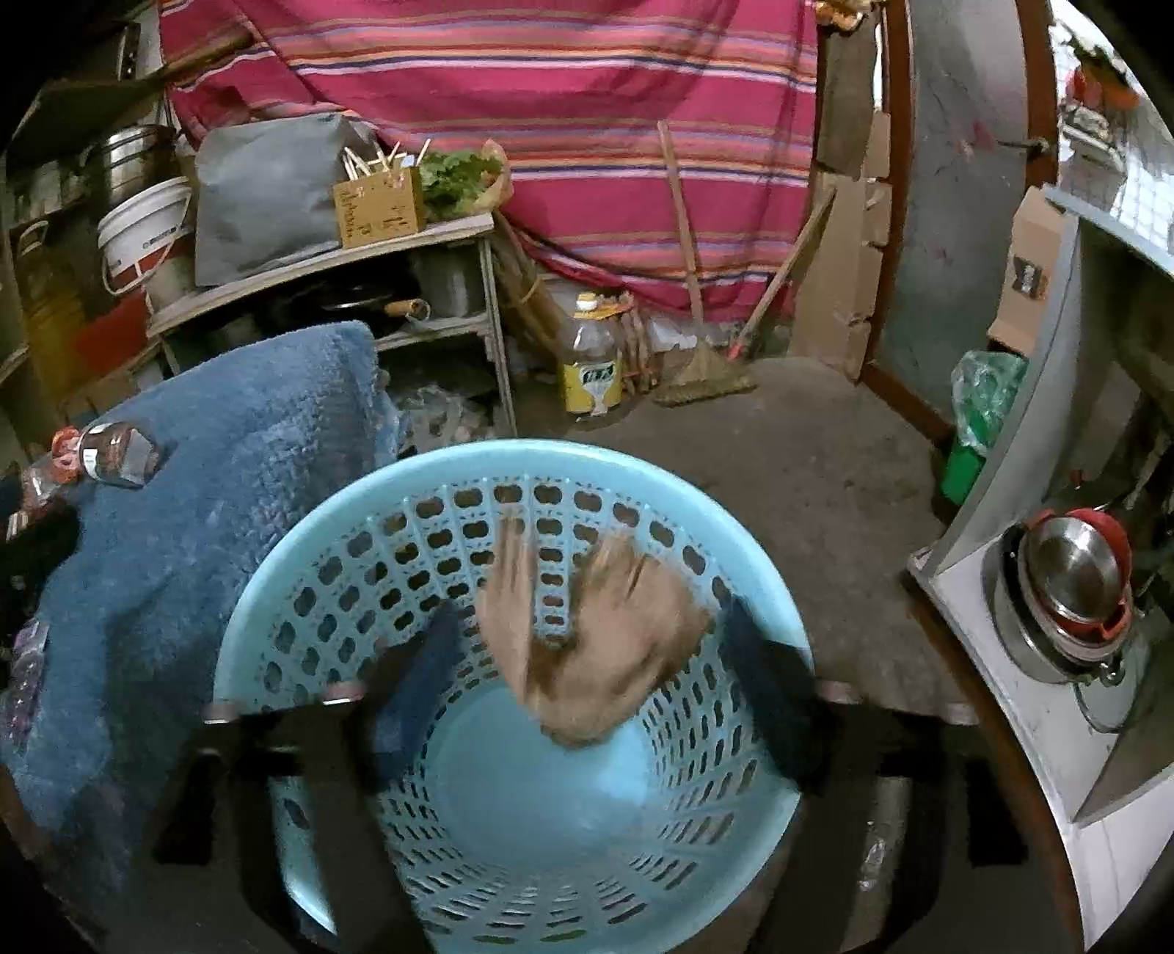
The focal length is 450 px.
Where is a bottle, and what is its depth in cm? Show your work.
Position in the image: (588, 346)
Endpoints: (560, 357), (619, 352)
Span in the image = sqrt((619 - 560)**2 + (357 - 352)**2) = 59 px
True span ~ 14.7 cm
Distance = focal length * true span / span in the image = 450 * 14.7 / 59 = 112.1 cm
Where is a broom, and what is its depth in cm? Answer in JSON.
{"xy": [706, 376], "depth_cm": 126.3}
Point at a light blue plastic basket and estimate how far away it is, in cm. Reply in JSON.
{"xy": [401, 538], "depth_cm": 24.6}
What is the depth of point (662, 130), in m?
0.965
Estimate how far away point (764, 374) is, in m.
1.367
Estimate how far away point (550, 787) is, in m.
0.255
